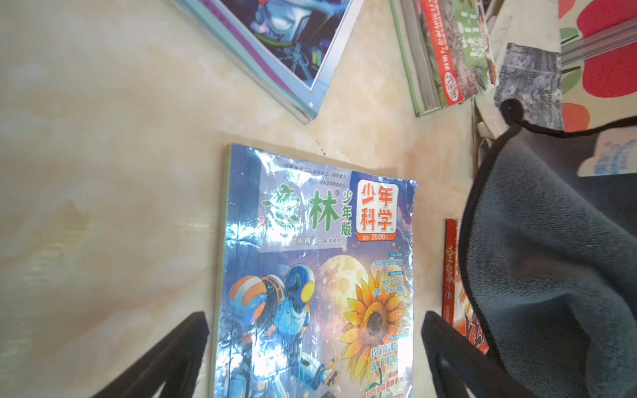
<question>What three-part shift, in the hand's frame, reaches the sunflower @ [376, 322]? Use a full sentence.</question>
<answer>The fingertips need to go 5.5 centimetres to the right, 9.8 centimetres down and 6.8 centimetres forward.</answer>
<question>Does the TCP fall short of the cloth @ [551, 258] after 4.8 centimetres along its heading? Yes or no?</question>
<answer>yes</answer>
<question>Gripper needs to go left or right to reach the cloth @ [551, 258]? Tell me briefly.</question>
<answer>Right!</answer>
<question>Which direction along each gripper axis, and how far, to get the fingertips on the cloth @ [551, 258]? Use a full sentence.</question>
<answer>Go 16.9 centimetres to the right, 2.1 centimetres down and 6.0 centimetres forward.</answer>
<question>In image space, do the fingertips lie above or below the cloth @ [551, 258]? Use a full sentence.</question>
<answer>In the image, the fingertips are below the cloth @ [551, 258].</answer>
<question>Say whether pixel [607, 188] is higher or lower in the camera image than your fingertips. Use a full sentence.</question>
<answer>In the camera image, pixel [607, 188] appears higher than the fingertips.</answer>
